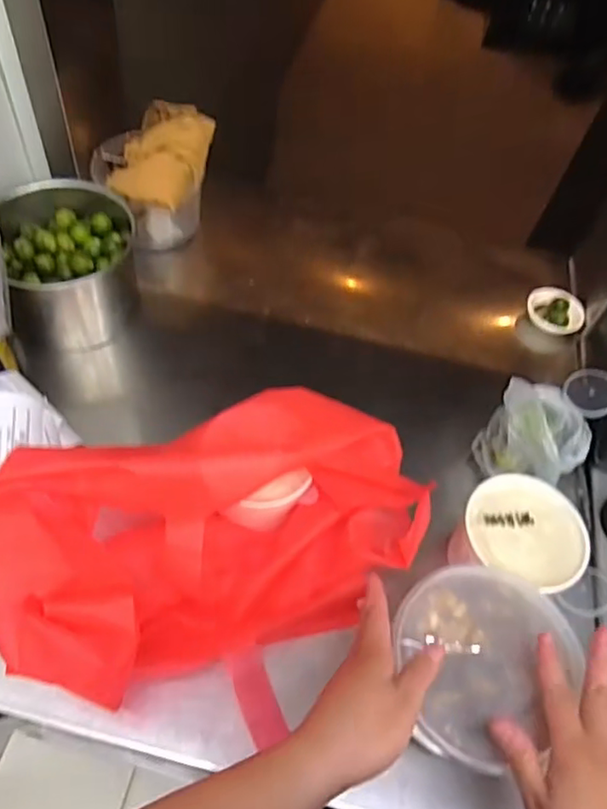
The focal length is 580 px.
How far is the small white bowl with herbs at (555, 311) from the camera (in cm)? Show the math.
Edges: (525, 312), (585, 312)
Actual span: about 8.0 cm
Apparent span = 585 - 525 = 60 px
Distance from the camera = focal length * actual span / apparent span = 580 * 8.0 / 60 = 77.3 cm
